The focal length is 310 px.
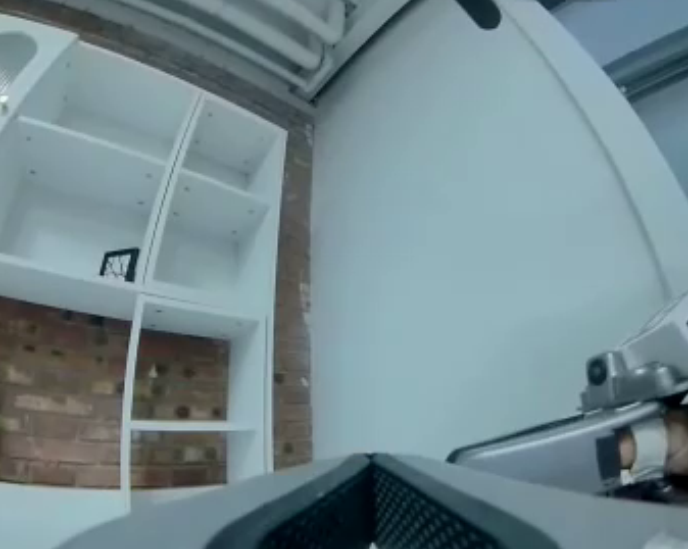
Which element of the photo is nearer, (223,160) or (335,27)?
(223,160)

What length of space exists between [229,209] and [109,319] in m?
0.465

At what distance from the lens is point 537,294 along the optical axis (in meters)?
0.584

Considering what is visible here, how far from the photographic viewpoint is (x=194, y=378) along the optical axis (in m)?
0.845

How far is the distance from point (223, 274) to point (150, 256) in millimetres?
355

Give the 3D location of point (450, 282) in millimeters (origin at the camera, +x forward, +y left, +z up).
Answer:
(766, -273, -18)

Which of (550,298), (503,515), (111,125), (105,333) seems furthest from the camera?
(111,125)

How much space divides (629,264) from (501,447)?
57.6 centimetres

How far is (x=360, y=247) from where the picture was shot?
1.082 m

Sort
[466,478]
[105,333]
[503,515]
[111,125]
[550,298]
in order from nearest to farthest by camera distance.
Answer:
[503,515]
[466,478]
[550,298]
[105,333]
[111,125]

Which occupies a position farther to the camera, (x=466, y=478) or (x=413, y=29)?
(x=413, y=29)

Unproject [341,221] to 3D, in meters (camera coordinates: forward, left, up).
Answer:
(1.209, 0.008, 0.209)

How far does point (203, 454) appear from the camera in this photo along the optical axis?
768mm

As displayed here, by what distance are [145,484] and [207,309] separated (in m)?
0.536

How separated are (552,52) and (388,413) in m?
1.098

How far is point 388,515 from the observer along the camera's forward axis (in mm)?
85

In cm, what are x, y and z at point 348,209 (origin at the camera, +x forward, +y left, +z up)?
(120.5, -1.5, 25.7)

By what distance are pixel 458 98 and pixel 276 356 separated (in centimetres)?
106.5

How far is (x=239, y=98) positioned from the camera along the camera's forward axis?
4.549 feet

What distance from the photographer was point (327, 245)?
1.243m

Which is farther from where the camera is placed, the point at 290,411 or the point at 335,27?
the point at 335,27

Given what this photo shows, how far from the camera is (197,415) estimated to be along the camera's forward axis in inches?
31.76

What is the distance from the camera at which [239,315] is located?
0.685m
